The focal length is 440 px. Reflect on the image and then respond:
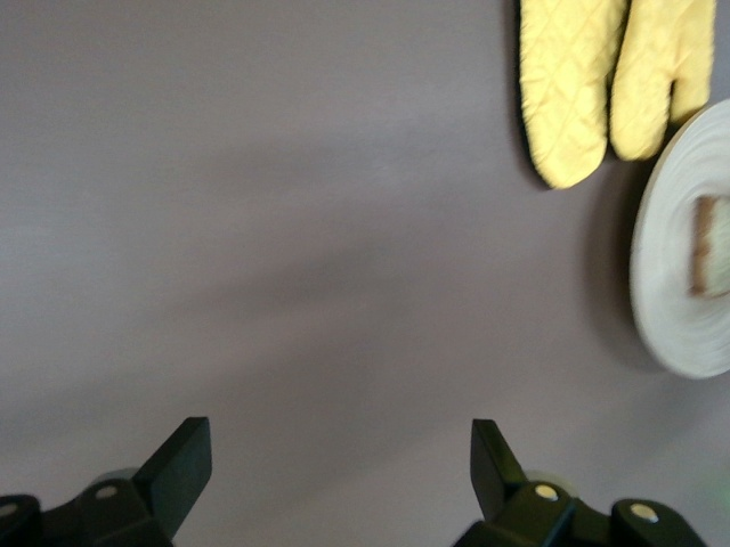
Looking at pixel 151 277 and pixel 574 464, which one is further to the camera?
pixel 574 464

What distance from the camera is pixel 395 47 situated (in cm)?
33.5

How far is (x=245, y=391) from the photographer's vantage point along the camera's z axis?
325 mm

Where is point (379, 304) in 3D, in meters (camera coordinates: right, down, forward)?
(0.009, 0.021, 0.361)

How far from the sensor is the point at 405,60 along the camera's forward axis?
1.115 feet

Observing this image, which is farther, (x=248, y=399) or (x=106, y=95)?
(x=248, y=399)

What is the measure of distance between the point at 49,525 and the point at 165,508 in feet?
0.087

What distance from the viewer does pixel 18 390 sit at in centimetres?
26.6

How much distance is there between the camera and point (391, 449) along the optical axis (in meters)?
0.387

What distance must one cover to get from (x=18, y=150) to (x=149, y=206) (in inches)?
2.86

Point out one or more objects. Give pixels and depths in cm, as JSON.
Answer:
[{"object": "plate", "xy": [667, 274], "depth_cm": 50.5}]

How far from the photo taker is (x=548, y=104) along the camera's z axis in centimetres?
38.2

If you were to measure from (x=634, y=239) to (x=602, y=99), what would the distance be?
0.143 meters

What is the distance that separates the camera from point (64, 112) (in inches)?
10.10

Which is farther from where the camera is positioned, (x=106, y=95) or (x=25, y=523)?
(x=106, y=95)

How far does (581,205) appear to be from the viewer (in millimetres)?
439

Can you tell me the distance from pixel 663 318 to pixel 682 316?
49 mm

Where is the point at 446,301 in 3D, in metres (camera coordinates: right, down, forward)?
(0.068, 0.020, 0.388)
